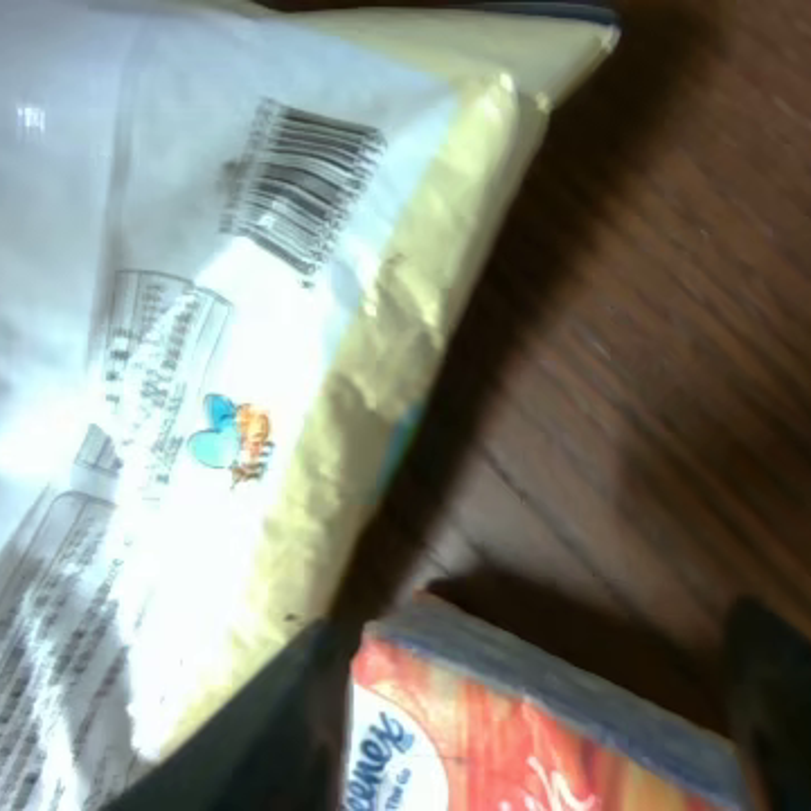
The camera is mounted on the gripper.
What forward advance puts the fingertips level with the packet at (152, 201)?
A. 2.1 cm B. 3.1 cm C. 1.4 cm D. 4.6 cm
B. 3.1 cm

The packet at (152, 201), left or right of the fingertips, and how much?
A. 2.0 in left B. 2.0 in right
A. 2.0 in left

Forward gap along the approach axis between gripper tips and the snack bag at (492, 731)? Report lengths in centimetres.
2.0 cm

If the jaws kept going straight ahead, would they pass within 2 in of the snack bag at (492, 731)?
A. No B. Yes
B. Yes

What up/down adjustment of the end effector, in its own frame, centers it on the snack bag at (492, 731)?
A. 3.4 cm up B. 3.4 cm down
B. 3.4 cm down

